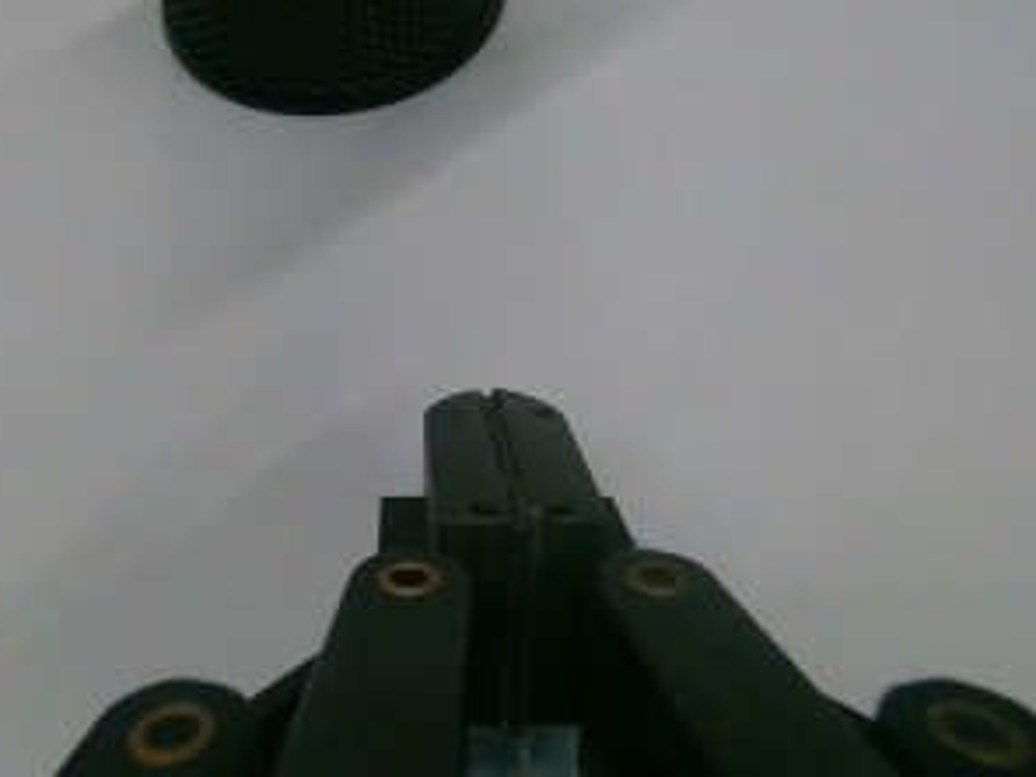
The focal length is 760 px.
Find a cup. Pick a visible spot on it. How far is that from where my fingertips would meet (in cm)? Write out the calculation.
Where the fingertips would meet: pixel (475, 463), depth ≈ 11.4 cm
Cup: pixel (337, 47), depth ≈ 15.6 cm
Ahead = object depth - fingertip depth = 15.6 - 11.4 = 4.2 cm
Right of the fingertips ≈ -2.5 cm
Down from the fingertips ≈ -8.3 cm
Distance = √(ahead² + right² + down²) = √(4.2² + (-2.5)² + (-8.3)²) = 9.6 cm
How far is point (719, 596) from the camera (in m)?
0.07
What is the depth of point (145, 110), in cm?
17.1
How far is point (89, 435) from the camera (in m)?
0.14
